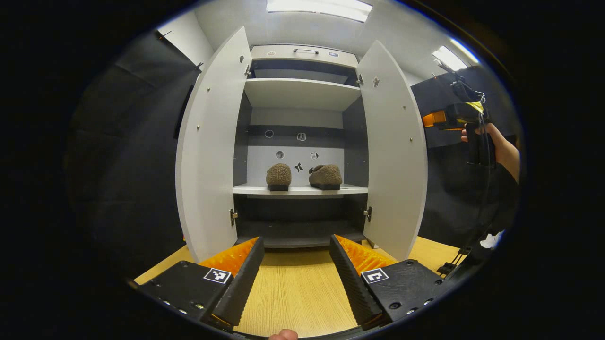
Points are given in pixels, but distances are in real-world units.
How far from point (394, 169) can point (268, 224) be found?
55.0cm

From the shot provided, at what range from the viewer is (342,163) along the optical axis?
79.7cm

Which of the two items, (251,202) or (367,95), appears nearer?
(367,95)

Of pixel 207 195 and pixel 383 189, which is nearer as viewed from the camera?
pixel 207 195

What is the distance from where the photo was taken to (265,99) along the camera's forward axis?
2.031 ft

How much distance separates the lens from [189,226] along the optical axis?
0.183 metres

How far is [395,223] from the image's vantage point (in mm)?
336

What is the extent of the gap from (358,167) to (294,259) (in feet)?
1.668

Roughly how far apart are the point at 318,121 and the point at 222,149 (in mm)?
555

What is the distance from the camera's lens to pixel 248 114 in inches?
25.73

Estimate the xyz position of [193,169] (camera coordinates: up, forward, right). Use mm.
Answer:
(4, 211, -185)

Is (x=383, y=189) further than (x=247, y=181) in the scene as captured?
No

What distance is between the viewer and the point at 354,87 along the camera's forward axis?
505mm

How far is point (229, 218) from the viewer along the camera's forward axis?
15.45 inches

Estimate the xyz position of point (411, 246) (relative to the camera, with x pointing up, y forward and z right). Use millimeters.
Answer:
(-212, 257, 277)

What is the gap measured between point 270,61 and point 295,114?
1.134ft

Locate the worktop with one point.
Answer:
[293,288]

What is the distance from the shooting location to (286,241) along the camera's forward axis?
0.468 meters
